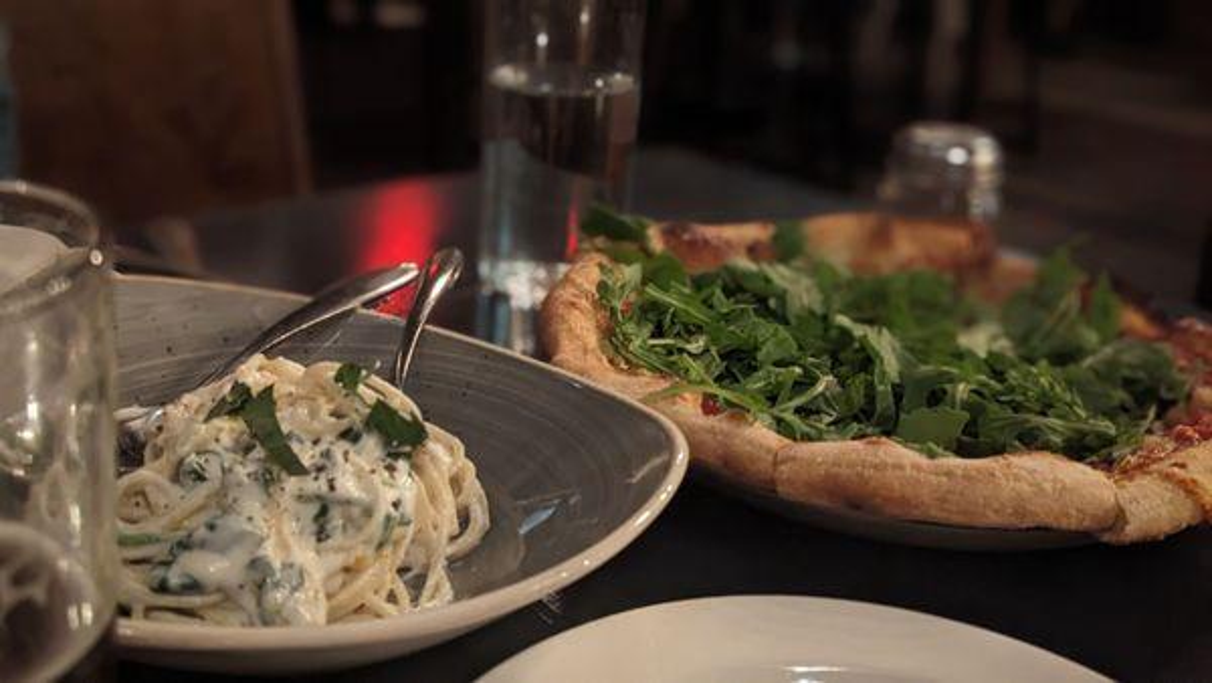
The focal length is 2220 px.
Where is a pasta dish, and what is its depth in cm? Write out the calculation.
Pixel: (295, 502)
Opposite edges: (118, 514), (481, 490)
Apparent span = √((481 − 118)² + (514 − 490)²) = 364 px
True span ≈ 12.4 cm
Depth = focal length × true span ÷ apparent span = 2220 × 12.4 ÷ 364 = 75.6 cm
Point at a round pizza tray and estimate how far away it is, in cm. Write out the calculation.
Pixel: (893, 526)
Opposite edges: (691, 477), (1091, 542)
Apparent span = √((1091 − 691)² + (542 − 477)²) = 405 px
True span ≈ 15.3 cm
Depth = focal length × true span ÷ apparent span = 2220 × 15.3 ÷ 405 = 83.9 cm
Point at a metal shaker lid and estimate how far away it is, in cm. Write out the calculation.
Pixel: (946, 154)
Opposite edges: (893, 148), (1000, 158)
Apparent span = √((1000 − 893)² + (158 − 148)²) = 107 px
True span ≈ 7.3 cm
Depth = focal length × true span ÷ apparent span = 2220 × 7.3 ÷ 107 = 151.5 cm
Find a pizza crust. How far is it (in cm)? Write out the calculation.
Pixel: (881, 459)
Opposite edges: (542, 314), (1184, 526)
Apparent span = √((1184 − 542)² + (526 − 314)²) = 676 px
True span ≈ 25.2 cm
Depth = focal length × true span ÷ apparent span = 2220 × 25.2 ÷ 676 = 82.8 cm
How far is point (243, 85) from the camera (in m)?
1.67
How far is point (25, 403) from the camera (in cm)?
64.5
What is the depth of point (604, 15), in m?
1.09
